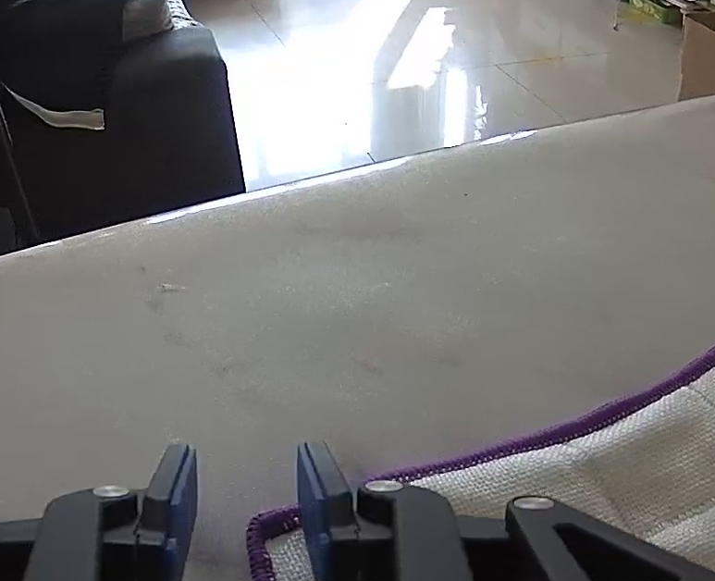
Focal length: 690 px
Prompt: Can the camera see the white quilted towel right now?
Response: yep

Prompt: depth of the spot at pixel 38,257
Answer in a sentence.
Response: I'd estimate 25.0 centimeters.

Prompt: What is the depth value of the pale marble table located at 82,344? Tell me briefly. Don't guess: give "N/A" if it isn't shown.
Response: Roughly 21.5 centimeters from the viewpoint.

Prompt: Find a glossy tiled floor and give the pixel. Don't guess: give "N/A" if it isn't shown.
Response: 406,48

Prompt: Please determine whether the dark sofa located at 178,116 is closer to the camera than the spot at pixel 684,525. Don't guess: give "N/A" if it isn't shown.
Response: nope

Prompt: Estimate depth: the spot at pixel 118,53. Tell me briefly.
Response: Depth: 90.4 centimeters.

